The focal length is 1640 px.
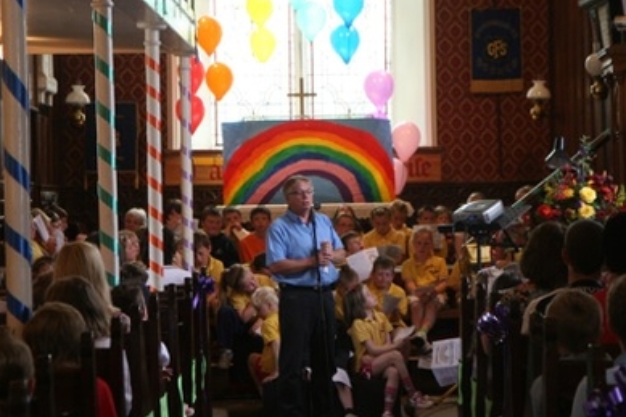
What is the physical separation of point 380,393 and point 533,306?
5394mm

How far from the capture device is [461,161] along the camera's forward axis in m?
20.7

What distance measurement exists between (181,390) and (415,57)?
43.1 feet

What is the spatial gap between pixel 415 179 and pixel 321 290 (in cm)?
1061

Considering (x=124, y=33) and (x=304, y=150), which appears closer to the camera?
(x=124, y=33)

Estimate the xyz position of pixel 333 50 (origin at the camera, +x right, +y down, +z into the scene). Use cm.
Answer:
(26, -200, 2075)

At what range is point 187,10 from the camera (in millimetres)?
15471

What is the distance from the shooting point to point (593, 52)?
59.0 feet

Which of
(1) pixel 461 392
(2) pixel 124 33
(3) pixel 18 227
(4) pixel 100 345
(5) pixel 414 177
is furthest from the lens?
(5) pixel 414 177

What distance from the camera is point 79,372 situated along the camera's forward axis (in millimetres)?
4999

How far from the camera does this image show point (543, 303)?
19.1ft

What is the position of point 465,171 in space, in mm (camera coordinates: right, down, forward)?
(1932, -467, 20717)

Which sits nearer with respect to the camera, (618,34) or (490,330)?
(490,330)

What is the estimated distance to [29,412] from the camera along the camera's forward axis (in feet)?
13.5

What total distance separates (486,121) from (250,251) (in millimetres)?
6748

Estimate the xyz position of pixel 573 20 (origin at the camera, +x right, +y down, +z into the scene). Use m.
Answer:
(3.10, -2.24, 19.42)

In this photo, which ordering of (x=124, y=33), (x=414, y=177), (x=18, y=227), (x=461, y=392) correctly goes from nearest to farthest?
(x=18, y=227), (x=461, y=392), (x=124, y=33), (x=414, y=177)

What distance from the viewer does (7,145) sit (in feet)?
24.4

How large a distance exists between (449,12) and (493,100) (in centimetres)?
125

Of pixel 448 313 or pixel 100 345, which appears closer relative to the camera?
pixel 100 345

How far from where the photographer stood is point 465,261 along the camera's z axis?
11.7 m

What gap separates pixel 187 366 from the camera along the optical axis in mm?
8825

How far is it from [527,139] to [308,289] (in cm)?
1099
